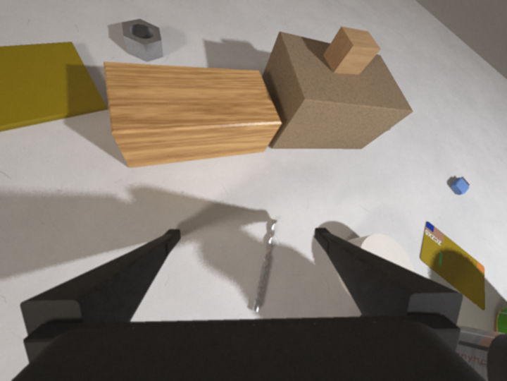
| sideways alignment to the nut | left 9.7 centimeters |
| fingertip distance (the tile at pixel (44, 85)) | 19.4 centimeters |
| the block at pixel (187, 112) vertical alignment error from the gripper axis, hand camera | up 8.4 centimeters |
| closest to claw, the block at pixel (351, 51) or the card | the block |
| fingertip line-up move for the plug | right 28.5 centimeters; up 1.2 centimeters |
